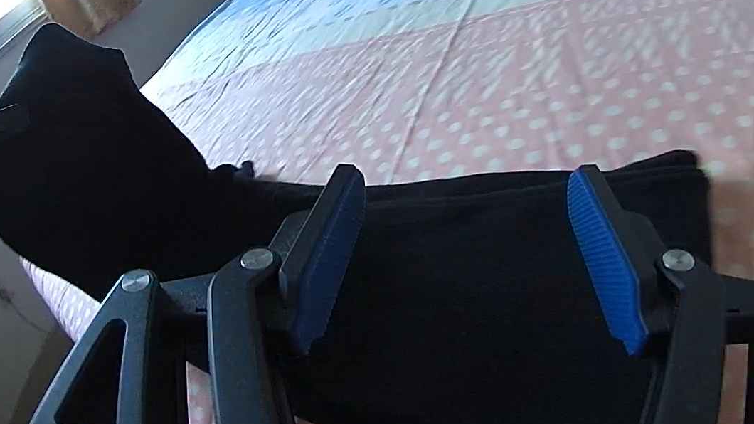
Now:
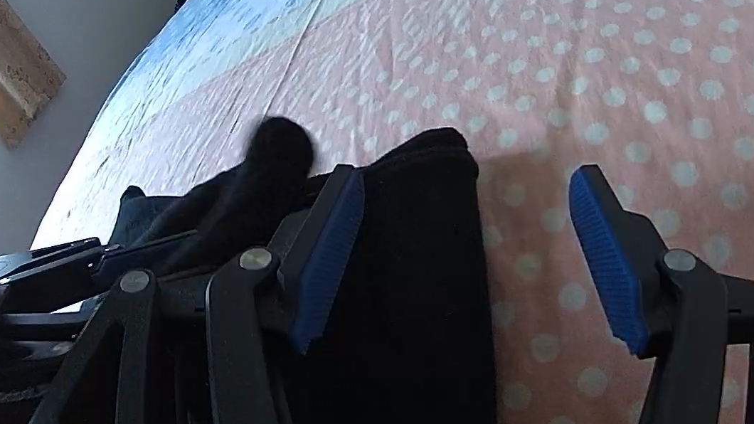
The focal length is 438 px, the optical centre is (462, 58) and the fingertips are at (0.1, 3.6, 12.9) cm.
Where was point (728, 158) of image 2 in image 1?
out of view
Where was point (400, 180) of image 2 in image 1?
[658, 190]
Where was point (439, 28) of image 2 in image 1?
[628, 55]
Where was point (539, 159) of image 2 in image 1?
[747, 189]
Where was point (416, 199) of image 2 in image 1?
[672, 208]
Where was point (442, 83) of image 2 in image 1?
[646, 109]
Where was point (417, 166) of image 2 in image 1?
[672, 180]
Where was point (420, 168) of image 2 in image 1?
[677, 182]
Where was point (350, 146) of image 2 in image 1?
[549, 149]
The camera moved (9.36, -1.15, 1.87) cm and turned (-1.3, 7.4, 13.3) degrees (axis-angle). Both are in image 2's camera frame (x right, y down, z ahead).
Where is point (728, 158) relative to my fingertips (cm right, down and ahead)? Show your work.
Match in image 1: out of view, so can't triangulate
Estimated depth ~ 13.1 cm
Right of the camera ~ 9.4 cm
Down from the camera ~ 3.5 cm
From the fingertips = (right, down, depth) - fingertips = (9.4, 3.5, 13.1) - (0.1, 3.6, 12.9) = (9.3, -0.1, 0.2) cm
Would the fingertips close on that exact spot? no
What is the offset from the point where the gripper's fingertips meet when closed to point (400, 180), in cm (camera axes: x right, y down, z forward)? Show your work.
Match in image 1: (658, 190)
Lens distortion: too large to triangulate
Estimated depth ~ 15.6 cm
Right of the camera ~ -2.3 cm
Down from the camera ~ 4.5 cm
From the fingertips = (right, down, depth) - fingertips = (-2.3, 4.5, 15.6) - (0.1, 3.6, 12.9) = (-2.4, 0.9, 2.7) cm
Would the fingertips close on that exact spot? no
